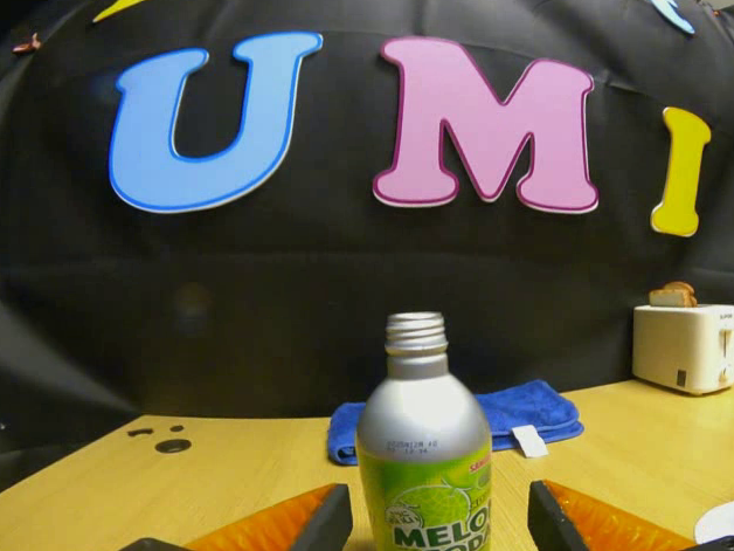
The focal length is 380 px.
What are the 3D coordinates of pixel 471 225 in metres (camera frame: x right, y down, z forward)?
(0.140, -0.080, 0.490)

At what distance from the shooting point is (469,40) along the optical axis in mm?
468

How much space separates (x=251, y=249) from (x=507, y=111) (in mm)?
420

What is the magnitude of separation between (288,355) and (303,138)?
33.3 centimetres

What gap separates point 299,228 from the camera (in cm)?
48.4

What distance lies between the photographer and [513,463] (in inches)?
11.94

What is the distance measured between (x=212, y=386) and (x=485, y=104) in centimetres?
61.2

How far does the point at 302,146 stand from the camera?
0.474 m

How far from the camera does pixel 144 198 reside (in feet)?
1.535

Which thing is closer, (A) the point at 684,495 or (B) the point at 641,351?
(A) the point at 684,495

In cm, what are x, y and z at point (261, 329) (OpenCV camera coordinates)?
(-14.8, 8.0, 49.6)

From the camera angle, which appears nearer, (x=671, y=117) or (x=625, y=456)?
(x=625, y=456)

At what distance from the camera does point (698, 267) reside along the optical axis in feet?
1.586

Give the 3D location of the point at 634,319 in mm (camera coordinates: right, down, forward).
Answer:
(450, 77, 512)

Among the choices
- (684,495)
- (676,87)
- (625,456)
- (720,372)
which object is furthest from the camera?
(676,87)

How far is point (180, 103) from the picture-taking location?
1.503 feet

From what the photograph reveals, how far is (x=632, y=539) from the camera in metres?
0.063

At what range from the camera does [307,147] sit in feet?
1.558

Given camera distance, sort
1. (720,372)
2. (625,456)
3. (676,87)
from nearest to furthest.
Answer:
(625,456)
(720,372)
(676,87)

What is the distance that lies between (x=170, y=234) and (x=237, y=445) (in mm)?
331

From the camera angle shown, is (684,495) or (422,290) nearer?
(684,495)

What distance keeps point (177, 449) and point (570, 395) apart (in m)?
0.584

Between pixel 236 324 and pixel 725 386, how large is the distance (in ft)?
2.507
